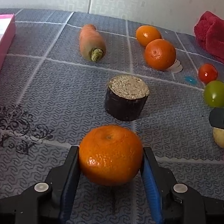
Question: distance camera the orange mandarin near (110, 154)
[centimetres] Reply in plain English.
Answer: Relative to the camera, the orange mandarin near (110, 154) sits at a depth of 9.8 centimetres.

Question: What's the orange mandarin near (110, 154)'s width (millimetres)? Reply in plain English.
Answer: The orange mandarin near (110, 154) measures 37 millimetres across.

